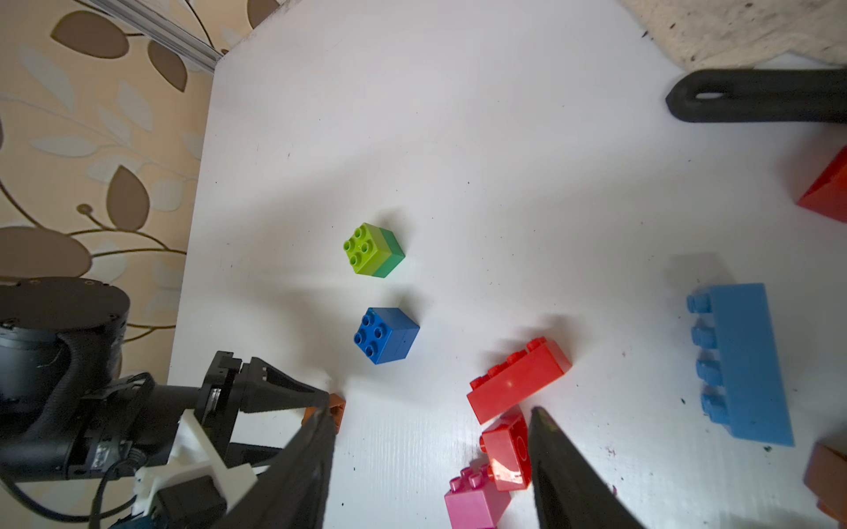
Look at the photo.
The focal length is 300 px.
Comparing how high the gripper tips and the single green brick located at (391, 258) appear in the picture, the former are lower.
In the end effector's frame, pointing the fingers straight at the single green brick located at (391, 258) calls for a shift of 3.8 cm left and 3.3 cm down.
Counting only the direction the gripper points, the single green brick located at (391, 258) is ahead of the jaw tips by 18.1 cm.
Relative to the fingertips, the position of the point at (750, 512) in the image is lower.
